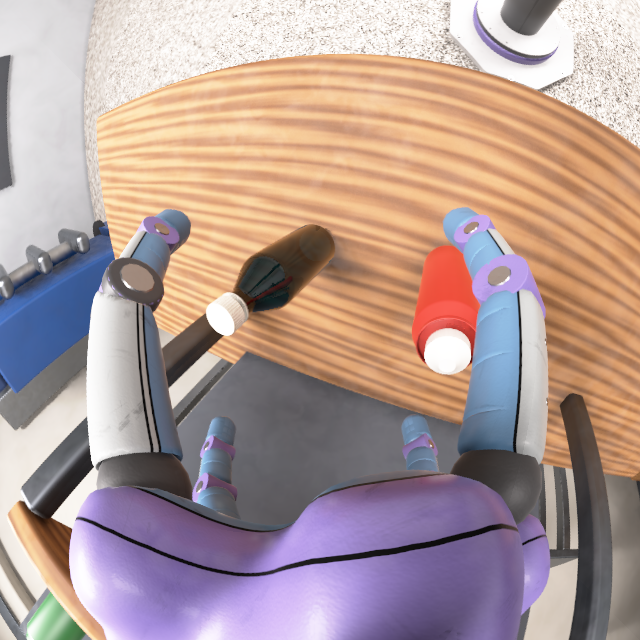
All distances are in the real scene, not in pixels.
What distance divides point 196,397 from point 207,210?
116.4 centimetres

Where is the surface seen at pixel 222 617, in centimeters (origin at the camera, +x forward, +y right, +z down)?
(2.3, -1.5, 4.5)

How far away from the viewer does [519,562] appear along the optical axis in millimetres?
19

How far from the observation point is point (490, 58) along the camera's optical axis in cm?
54.1

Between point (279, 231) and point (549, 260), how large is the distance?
37.1cm

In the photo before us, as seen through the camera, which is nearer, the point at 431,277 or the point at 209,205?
the point at 431,277

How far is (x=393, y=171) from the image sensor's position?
0.933ft

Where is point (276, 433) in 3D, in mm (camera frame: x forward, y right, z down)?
(419, -70, 183)

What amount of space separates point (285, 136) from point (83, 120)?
289.3 cm

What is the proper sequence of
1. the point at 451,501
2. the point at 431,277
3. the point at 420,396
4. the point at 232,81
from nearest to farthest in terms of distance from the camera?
the point at 451,501
the point at 431,277
the point at 232,81
the point at 420,396

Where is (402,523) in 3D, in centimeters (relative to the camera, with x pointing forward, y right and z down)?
(2.3, 0.9, 2.2)

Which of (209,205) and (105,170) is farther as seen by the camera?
(105,170)

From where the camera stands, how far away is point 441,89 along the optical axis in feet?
0.681

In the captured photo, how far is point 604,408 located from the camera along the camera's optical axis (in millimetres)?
294

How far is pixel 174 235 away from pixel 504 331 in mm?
130

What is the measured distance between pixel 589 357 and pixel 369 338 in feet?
1.201

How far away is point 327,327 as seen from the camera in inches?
17.63

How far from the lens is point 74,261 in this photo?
52.69 inches

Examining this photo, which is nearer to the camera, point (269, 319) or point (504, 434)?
point (504, 434)

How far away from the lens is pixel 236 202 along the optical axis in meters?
0.388

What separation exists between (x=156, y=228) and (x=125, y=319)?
5.8 centimetres

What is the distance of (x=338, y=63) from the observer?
22.8cm

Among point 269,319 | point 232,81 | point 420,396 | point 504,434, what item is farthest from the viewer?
point 269,319
